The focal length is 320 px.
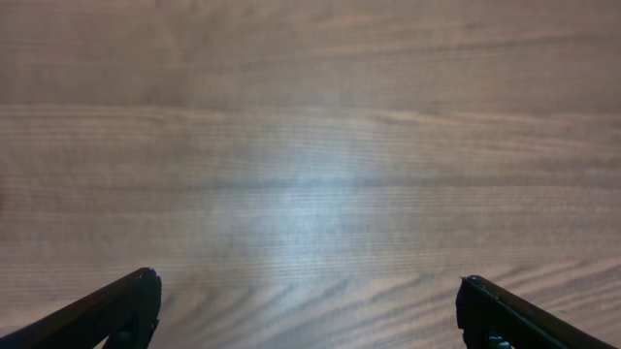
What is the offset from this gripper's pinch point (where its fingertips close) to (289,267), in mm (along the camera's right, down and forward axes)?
(-17, 44, 171)

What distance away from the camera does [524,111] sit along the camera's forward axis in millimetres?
356

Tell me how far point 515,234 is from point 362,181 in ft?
0.540

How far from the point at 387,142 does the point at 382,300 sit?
0.487 feet

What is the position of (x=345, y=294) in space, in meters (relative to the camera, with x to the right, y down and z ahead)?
(0.029, 0.101, 0.268)

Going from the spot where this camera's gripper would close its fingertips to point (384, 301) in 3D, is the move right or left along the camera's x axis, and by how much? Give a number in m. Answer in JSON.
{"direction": "right", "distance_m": 0.064}

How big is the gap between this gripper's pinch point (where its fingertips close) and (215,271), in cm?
18.3

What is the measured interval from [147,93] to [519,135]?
1.266 ft

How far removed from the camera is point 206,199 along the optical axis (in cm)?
27.0

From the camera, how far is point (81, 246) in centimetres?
24.4

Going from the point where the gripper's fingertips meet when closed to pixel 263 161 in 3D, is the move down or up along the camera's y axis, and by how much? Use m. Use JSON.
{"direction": "up", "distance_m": 0.047}

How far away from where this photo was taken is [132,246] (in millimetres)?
250

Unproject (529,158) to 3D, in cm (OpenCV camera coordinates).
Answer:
(23.7, -1.9, 34.0)

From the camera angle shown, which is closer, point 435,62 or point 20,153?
point 20,153

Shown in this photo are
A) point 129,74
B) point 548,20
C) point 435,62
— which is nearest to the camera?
point 129,74

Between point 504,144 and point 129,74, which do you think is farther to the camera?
point 504,144

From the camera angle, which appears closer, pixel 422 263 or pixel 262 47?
pixel 422 263

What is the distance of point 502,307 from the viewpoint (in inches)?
2.91

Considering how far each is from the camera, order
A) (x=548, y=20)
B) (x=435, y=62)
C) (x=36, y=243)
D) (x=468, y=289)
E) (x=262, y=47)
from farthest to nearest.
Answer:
(x=548, y=20), (x=435, y=62), (x=262, y=47), (x=36, y=243), (x=468, y=289)

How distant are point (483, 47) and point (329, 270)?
319 mm

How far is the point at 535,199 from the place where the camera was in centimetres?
32.7

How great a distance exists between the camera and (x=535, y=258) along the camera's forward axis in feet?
1.009

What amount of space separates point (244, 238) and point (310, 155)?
0.097m

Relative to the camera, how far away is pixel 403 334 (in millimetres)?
267

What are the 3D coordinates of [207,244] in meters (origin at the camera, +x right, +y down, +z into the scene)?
(-0.086, 0.057, 0.260)

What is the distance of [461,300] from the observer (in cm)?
9.4

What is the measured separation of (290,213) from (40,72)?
25.4 centimetres
